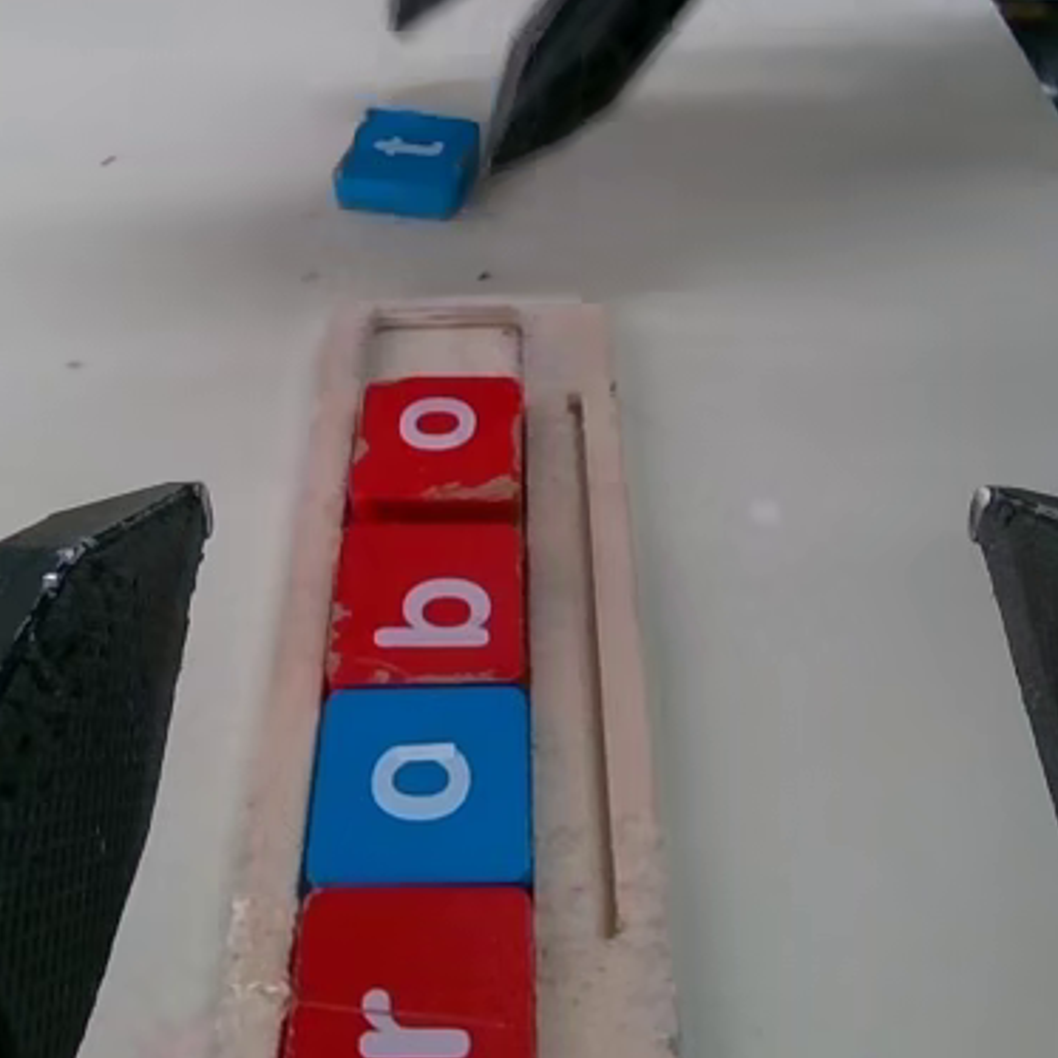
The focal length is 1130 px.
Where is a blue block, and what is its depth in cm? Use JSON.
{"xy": [418, 764], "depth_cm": 16.1}
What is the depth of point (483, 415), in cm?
20.6
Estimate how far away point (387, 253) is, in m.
0.258
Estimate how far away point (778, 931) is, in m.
0.151
